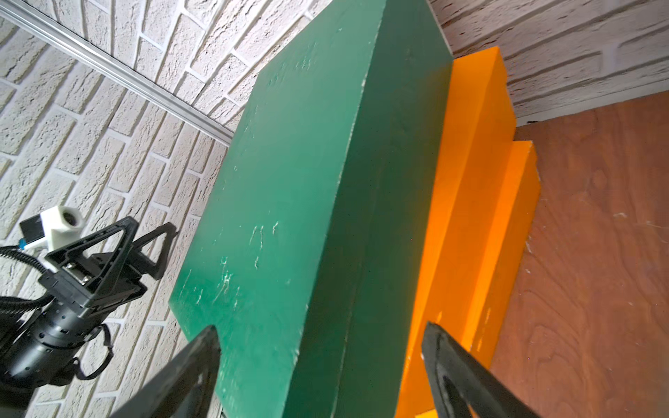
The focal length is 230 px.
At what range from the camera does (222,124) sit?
2.371 ft

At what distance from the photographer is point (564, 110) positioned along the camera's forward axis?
0.377m

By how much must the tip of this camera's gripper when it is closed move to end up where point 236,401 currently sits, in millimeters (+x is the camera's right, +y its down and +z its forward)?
(-56, 63, 51)

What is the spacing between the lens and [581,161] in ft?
1.114

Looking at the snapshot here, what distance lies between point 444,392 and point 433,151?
19.1 centimetres

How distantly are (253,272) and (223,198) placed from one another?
13.0 centimetres

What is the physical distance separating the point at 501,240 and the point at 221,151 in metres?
0.730

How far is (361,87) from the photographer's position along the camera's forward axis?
0.480 ft

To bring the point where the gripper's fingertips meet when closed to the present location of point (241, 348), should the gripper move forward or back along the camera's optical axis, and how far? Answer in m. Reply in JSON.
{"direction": "forward", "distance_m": 0.064}

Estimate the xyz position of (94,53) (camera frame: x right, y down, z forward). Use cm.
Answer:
(-52.4, -32.3, 53.0)

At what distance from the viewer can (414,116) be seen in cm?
19.2

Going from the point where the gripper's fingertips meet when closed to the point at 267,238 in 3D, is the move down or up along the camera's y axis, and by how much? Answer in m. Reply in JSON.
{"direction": "up", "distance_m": 0.029}

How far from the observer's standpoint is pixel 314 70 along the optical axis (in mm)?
204

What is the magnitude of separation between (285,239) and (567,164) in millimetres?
440

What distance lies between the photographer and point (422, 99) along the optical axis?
0.204 metres

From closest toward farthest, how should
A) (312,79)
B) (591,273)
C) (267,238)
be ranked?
(267,238) < (312,79) < (591,273)

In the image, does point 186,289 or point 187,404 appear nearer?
point 187,404

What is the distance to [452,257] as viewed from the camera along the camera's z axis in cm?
22.4

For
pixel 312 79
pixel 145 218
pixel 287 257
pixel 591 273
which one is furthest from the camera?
pixel 145 218

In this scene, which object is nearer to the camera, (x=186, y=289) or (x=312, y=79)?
(x=312, y=79)

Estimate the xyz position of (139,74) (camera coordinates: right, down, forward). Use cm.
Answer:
(-46.6, -30.9, 58.6)

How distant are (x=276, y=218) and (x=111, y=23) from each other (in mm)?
600

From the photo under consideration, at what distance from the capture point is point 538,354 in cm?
30.0

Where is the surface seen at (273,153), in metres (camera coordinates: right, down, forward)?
(-0.047, -0.045, 0.211)

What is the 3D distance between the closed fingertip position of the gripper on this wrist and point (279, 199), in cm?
10.5

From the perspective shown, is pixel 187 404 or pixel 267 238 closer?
pixel 187 404

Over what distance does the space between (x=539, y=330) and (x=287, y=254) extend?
36.3 centimetres
